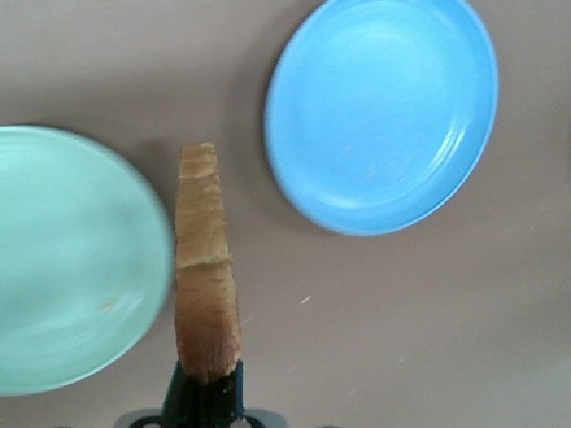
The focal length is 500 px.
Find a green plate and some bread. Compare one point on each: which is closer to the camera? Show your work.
Green plate: at (3, 258), depth: about 35.5 cm
Bread: at (203, 273), depth: about 13.9 cm
Compare the depths: 13.9 < 35.5
Closer: bread
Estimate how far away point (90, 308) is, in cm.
38.5
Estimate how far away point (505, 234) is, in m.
0.49
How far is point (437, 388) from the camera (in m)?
0.54
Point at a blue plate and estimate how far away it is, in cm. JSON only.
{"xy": [380, 103], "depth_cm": 39.5}
